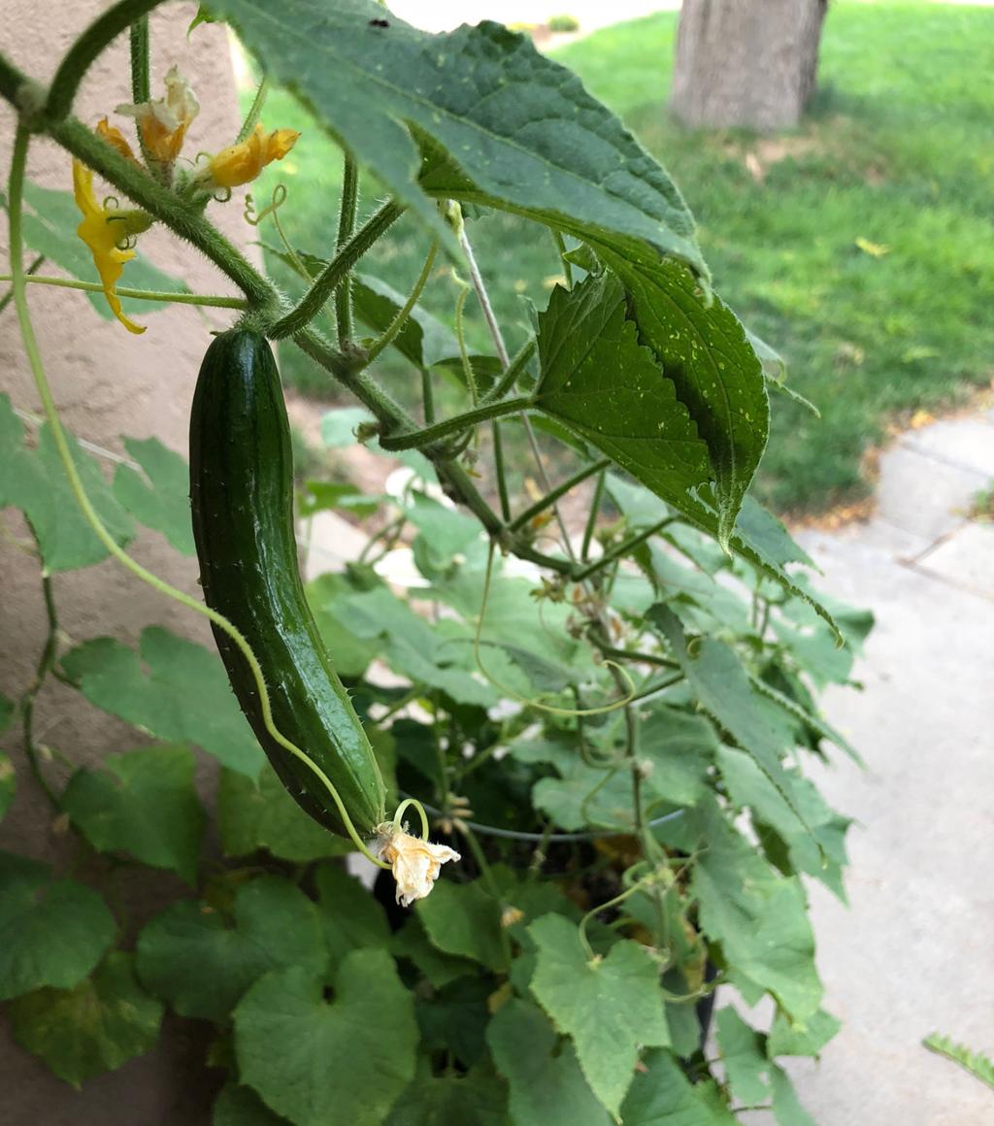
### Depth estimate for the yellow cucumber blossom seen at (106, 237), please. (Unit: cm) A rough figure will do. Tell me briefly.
52 cm, roughly.

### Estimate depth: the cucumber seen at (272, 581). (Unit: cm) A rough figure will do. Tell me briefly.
The cucumber seen at (272, 581) sits about 53 cm away.

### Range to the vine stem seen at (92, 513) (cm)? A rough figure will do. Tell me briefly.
Roughly 49 cm from the viewpoint.

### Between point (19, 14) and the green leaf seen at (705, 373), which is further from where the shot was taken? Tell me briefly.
That's point (19, 14).

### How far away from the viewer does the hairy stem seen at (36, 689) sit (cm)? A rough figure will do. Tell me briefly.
88 cm from the camera.

